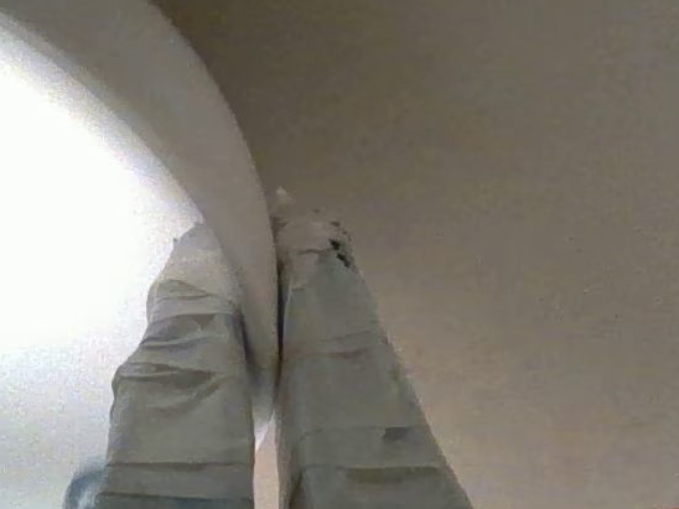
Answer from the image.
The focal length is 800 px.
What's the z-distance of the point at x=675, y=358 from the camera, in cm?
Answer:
From the lens, the point at x=675, y=358 is about 14.1 centimetres away.
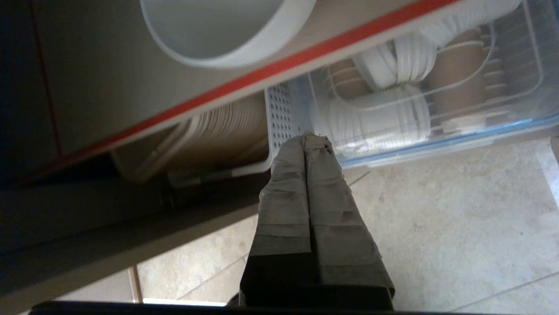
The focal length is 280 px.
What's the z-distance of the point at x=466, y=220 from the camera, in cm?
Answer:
From the lens, the point at x=466, y=220 is about 57.0 centimetres away.
